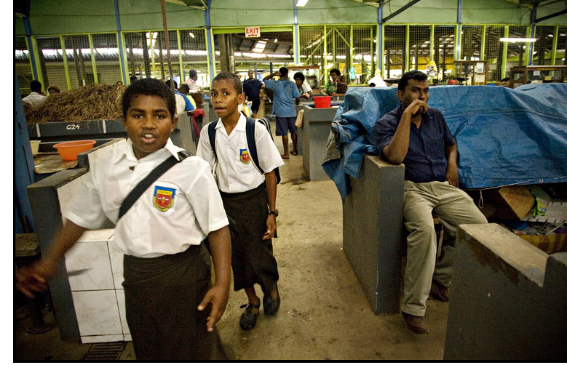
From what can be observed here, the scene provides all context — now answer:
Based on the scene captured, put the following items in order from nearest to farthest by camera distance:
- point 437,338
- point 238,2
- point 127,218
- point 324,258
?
1. point 127,218
2. point 437,338
3. point 324,258
4. point 238,2

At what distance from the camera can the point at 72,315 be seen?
2.14 meters

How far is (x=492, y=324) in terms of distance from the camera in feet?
3.75

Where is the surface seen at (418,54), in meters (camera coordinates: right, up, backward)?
(4.90, 4.68, -12.36)

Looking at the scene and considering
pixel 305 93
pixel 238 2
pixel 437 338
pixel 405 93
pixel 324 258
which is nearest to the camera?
pixel 437 338

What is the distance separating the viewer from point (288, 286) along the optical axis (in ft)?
8.87

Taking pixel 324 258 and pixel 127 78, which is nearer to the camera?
pixel 324 258

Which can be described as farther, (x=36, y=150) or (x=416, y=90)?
(x=36, y=150)

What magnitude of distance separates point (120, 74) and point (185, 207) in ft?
42.8

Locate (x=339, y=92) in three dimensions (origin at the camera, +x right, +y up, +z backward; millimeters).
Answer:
(1199, 1921, -7315)

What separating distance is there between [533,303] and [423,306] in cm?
121

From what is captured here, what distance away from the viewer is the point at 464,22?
11518mm

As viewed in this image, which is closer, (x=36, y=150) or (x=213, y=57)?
(x=36, y=150)

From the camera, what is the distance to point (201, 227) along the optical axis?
131cm

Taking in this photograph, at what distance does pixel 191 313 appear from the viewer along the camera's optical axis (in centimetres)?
138

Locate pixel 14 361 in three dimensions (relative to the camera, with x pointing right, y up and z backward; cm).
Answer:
(-98, -65, -130)

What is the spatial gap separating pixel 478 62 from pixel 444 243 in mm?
7292

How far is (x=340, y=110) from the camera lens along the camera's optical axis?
308cm

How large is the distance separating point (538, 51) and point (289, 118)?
10643 millimetres

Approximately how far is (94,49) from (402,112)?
1321 cm

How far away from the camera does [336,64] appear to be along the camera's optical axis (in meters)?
12.4

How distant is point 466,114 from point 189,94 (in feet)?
19.3

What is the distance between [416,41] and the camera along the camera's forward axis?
39.6 ft
